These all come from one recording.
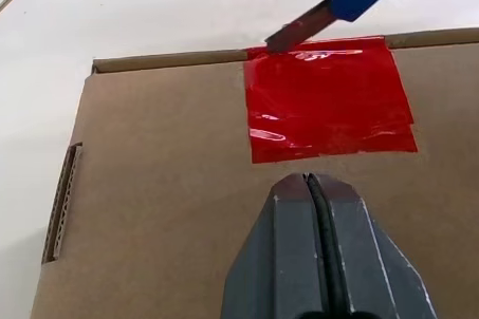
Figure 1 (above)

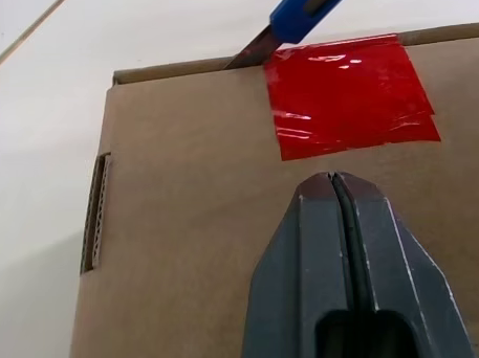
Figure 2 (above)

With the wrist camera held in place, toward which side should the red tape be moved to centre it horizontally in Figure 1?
Left

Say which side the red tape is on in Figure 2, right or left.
Right

